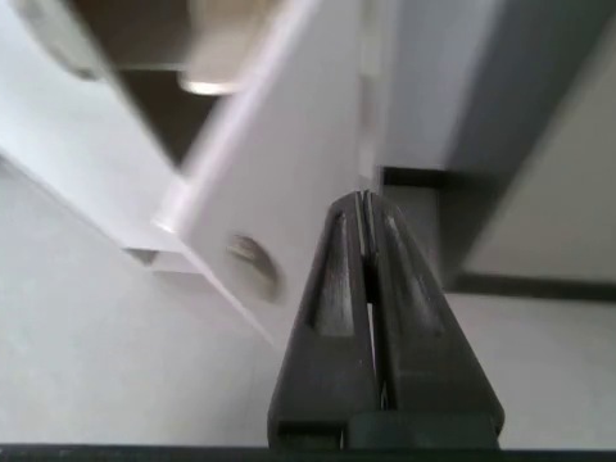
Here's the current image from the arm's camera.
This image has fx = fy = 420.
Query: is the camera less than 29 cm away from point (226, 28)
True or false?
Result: False
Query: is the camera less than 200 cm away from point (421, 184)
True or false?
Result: True
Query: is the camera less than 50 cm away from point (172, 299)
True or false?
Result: False
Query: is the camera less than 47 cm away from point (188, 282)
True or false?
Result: False
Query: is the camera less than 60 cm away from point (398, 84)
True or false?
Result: False
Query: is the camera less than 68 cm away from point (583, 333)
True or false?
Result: False
